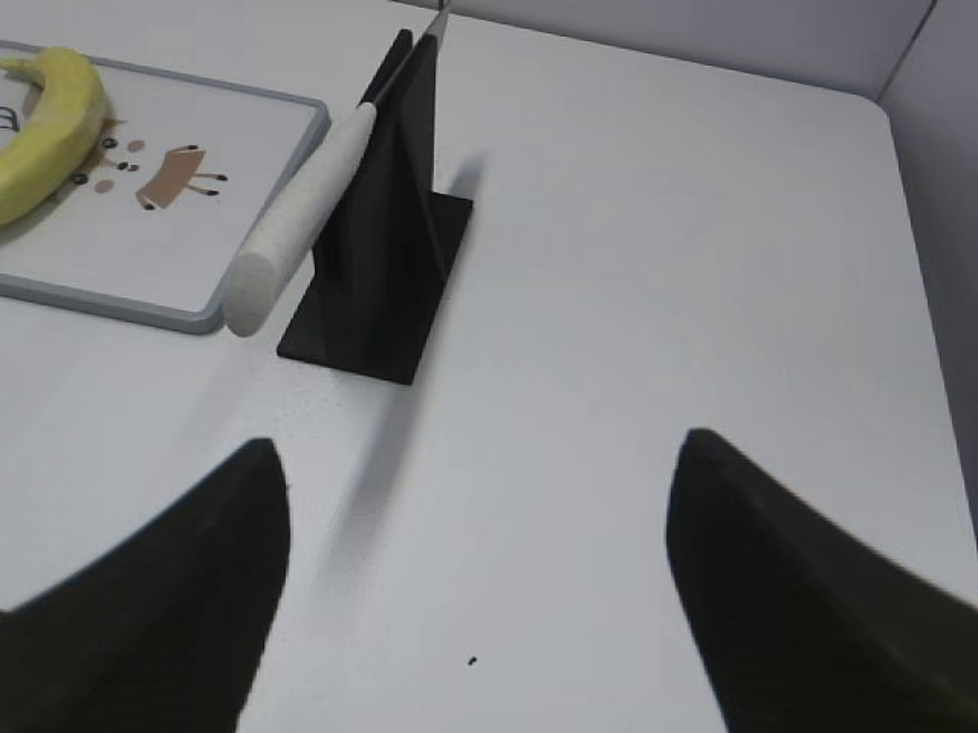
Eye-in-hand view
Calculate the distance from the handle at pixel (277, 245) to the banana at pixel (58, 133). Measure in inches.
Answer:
11.4
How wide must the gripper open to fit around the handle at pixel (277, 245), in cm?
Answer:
2.0
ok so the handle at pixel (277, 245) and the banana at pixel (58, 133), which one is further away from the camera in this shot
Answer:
banana
